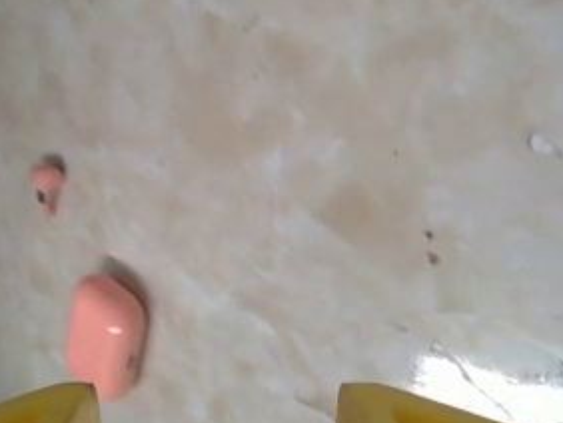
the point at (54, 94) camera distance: 411mm.
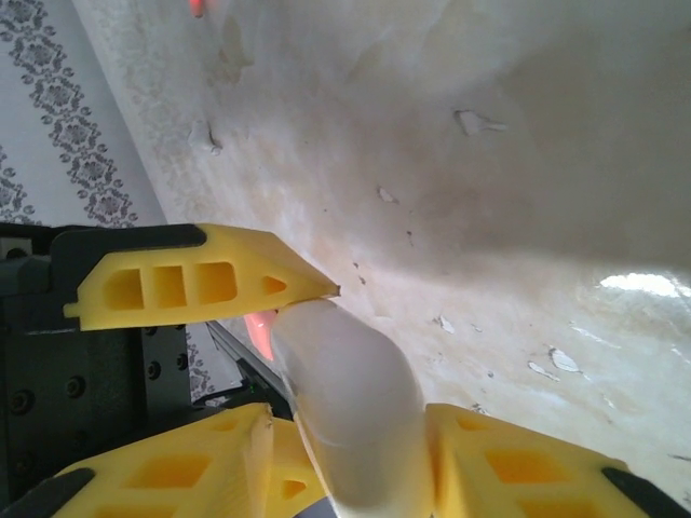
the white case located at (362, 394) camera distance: 75mm.
